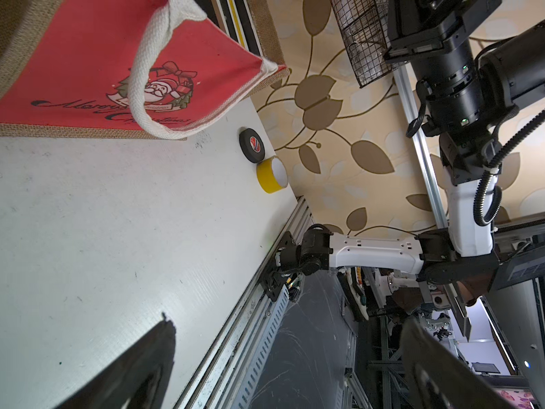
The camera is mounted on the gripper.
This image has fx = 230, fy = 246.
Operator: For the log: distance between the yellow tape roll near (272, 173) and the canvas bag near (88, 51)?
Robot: Just about 0.431 m.
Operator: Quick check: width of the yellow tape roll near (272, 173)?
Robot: About 0.085 m, judging by the image.
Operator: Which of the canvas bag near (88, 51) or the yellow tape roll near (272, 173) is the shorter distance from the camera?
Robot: That's the canvas bag.
